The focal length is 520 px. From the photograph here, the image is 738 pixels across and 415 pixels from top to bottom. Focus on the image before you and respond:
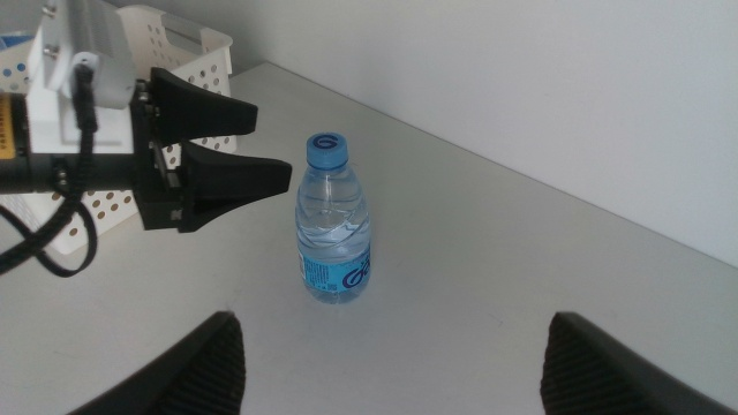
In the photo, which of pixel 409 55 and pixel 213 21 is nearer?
pixel 409 55

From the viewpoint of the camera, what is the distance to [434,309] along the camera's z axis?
498 millimetres

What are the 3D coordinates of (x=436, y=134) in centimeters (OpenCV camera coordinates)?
(9.2, -9.8, 70.9)

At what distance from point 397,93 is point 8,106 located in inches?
20.06

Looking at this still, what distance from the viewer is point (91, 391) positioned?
0.436m

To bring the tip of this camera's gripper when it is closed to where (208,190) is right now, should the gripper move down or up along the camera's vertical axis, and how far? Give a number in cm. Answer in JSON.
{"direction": "up", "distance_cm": 4.1}

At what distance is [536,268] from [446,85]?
254mm

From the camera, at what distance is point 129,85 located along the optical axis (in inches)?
10.81

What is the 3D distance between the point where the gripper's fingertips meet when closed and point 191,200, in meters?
0.216

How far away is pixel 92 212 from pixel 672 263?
597 mm

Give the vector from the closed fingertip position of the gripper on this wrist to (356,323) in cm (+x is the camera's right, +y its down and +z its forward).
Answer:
(-1.8, 7.8, 36.9)

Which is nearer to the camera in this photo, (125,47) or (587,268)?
(125,47)

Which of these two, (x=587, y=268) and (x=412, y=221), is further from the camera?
(x=412, y=221)

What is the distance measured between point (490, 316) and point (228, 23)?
672 mm

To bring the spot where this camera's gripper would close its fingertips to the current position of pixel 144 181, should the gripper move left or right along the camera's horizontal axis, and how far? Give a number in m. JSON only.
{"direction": "left", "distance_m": 0.134}

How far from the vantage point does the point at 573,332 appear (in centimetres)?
10.3

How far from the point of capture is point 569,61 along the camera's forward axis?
533 millimetres

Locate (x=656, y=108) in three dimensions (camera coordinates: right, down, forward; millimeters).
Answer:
(275, -93, 501)

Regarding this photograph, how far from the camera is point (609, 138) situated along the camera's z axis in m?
0.550

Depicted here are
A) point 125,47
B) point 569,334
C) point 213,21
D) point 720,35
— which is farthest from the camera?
point 213,21

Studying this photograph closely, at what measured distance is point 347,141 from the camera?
2.339ft

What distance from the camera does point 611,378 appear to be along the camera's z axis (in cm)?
8.9

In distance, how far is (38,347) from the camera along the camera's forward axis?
18.52 inches

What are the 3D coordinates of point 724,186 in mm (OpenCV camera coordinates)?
(340, -20, 499)

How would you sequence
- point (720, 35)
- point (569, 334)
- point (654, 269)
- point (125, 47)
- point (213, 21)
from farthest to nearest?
point (213, 21) → point (654, 269) → point (720, 35) → point (125, 47) → point (569, 334)

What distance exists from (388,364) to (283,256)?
170 mm

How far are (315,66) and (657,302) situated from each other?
0.558 m
